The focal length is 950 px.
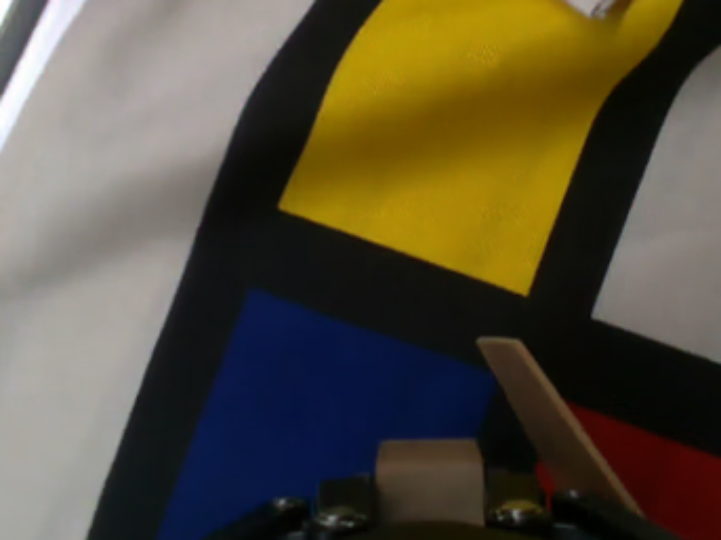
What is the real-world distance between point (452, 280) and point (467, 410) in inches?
1.60

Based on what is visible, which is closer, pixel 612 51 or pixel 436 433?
pixel 612 51

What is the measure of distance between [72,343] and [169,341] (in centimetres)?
3.0

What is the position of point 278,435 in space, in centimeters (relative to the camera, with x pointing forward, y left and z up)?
(30.1, 2.5, -5.1)

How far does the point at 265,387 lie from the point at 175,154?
0.077m

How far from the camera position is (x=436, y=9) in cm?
28.0

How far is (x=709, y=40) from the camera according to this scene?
27.0cm

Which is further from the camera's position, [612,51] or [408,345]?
[408,345]

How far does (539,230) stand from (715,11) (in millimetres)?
82

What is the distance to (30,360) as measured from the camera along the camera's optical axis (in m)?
0.306

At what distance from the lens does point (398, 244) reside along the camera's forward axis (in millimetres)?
293

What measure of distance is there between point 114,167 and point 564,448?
157 mm

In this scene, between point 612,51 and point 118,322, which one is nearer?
point 612,51

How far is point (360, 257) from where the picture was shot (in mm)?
294

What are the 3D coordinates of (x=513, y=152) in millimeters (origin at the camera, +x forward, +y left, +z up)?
(286, -47, 36)

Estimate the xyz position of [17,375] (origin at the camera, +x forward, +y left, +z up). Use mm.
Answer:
(307, 105, -32)

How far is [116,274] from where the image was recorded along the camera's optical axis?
301 millimetres

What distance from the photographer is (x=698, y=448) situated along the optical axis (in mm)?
289

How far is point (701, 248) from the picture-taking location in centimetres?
28.5

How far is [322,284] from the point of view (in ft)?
0.970

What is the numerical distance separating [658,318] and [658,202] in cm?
3.6
